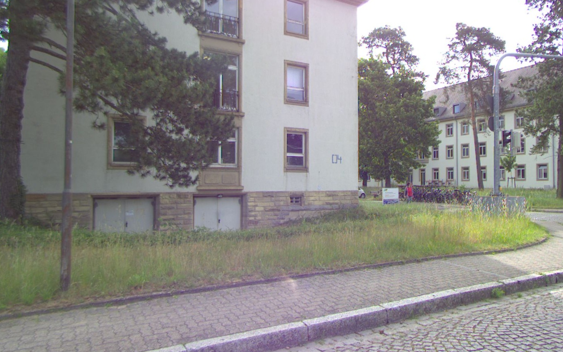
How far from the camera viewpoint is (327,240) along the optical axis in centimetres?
836

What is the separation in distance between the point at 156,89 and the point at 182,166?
3.90m

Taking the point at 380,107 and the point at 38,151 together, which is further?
the point at 380,107

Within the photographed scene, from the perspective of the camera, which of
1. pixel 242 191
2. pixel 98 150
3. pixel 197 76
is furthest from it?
pixel 242 191

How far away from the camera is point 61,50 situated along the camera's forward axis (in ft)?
16.6

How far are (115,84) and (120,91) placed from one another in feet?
3.03

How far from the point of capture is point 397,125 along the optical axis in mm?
33304

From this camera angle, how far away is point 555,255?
7.92 m

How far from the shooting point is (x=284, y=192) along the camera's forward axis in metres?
21.1

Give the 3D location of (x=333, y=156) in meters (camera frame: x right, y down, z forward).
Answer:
(2.93, -1.07, 22.67)

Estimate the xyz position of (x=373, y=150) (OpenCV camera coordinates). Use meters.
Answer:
(7.96, -2.16, 34.43)

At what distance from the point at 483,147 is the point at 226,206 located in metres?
51.7

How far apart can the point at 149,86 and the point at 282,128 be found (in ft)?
42.9

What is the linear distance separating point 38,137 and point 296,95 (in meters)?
14.1

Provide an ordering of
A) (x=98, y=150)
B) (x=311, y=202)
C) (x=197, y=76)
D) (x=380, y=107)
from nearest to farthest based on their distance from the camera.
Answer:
(x=197, y=76), (x=98, y=150), (x=311, y=202), (x=380, y=107)

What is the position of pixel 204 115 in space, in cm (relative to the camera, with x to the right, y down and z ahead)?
(-252, -193, 1336)

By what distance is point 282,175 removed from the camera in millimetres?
21142

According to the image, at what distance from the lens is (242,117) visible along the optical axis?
20.1 metres

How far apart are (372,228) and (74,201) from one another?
1237 cm

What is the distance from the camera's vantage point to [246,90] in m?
20.1

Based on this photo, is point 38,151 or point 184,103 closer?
point 184,103

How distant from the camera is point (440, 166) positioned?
66.5 m

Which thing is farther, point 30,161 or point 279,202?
point 279,202
